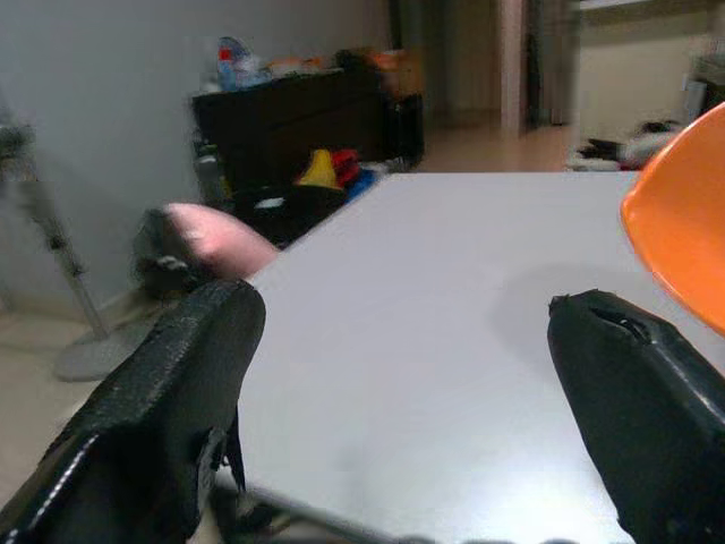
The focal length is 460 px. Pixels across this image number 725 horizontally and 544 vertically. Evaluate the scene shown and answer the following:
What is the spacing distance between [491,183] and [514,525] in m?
0.66

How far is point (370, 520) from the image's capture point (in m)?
0.25

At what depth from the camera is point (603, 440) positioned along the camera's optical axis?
80mm

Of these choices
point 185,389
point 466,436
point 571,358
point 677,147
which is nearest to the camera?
point 185,389

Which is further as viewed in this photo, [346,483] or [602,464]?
[346,483]

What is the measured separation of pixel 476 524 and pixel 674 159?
21.1cm

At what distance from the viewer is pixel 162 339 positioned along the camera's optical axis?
69mm

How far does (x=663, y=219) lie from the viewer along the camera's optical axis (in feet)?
0.72

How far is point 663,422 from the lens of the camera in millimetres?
66

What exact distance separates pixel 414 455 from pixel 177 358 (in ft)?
0.82

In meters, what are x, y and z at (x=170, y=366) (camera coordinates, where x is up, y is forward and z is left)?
(-0.013, 0.063, 0.027)

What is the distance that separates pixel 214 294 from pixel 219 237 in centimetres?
77.1

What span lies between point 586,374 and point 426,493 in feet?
0.67

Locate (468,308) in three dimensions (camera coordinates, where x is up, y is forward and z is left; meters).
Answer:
(-0.033, 0.424, -0.095)

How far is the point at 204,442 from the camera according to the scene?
7.0 centimetres

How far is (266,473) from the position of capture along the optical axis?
0.951ft

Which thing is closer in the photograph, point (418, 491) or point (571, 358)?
point (571, 358)

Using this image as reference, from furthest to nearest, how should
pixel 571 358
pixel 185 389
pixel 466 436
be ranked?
pixel 466 436, pixel 571 358, pixel 185 389

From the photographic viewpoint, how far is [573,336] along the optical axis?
0.09 metres

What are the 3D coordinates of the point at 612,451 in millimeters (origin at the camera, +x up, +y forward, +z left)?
(-31, 78, -43)

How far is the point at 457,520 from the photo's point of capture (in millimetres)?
242

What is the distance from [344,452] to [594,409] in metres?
0.24

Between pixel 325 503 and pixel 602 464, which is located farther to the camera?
pixel 325 503
